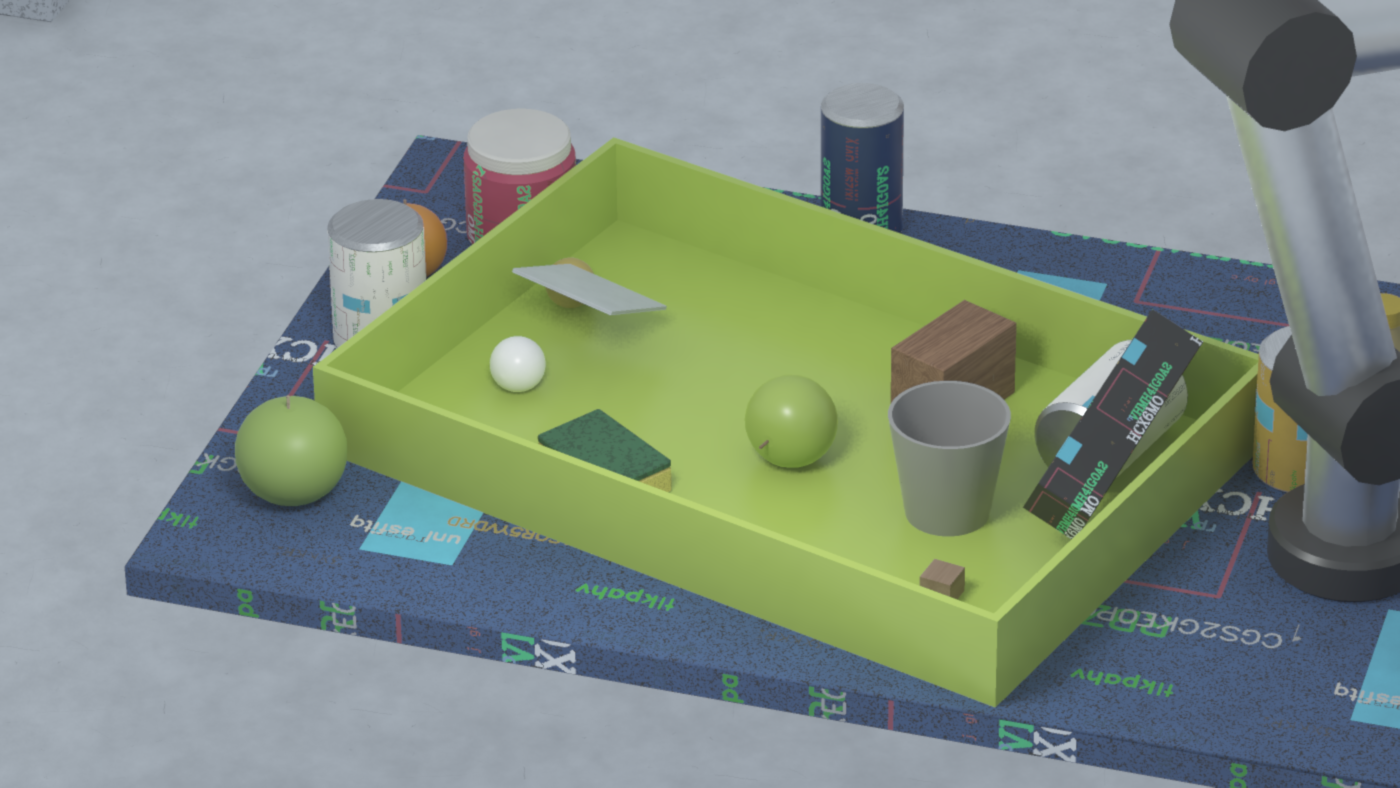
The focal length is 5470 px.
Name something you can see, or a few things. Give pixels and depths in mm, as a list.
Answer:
- jar (512, 164): 4319 mm
- cup (948, 454): 3987 mm

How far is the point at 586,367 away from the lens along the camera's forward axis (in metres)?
4.238

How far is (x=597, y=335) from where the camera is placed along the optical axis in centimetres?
427.5

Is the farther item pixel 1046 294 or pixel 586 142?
pixel 586 142

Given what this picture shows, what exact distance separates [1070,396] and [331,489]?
55.5 cm

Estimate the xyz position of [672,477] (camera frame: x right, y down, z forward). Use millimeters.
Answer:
(-21, 63, 4111)

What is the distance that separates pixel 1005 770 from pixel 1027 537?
3.939ft

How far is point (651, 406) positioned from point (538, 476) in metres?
0.191

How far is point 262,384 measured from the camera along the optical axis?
422.7 centimetres

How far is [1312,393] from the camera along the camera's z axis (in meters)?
3.915

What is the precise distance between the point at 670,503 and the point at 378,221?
1.318 ft

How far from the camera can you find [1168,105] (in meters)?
6.248

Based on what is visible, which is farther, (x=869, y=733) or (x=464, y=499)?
(x=869, y=733)

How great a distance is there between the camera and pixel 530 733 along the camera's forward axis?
526.9 centimetres

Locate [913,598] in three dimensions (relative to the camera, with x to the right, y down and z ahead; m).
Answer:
(0.151, 0.145, 3.867)

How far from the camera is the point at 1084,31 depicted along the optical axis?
639.1 cm

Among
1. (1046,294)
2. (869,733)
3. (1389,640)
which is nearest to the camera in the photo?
(1389,640)

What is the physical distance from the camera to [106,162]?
6.165 meters
